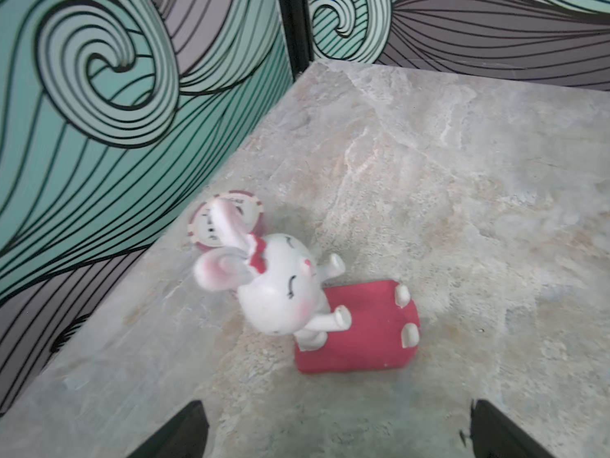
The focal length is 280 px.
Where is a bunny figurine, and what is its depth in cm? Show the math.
Pixel: (268, 268)
Opposite edges: (211, 250), (351, 318)
Size in the image = √((351 - 211)² + (318 - 250)²) = 156 px
Real size ≈ 6.6 cm
Distance from the camera = focal length · real size / size in the image = 280 · 6.6 / 156 = 11.8 cm
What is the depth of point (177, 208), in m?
0.308
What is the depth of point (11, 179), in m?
0.185
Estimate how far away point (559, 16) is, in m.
0.300
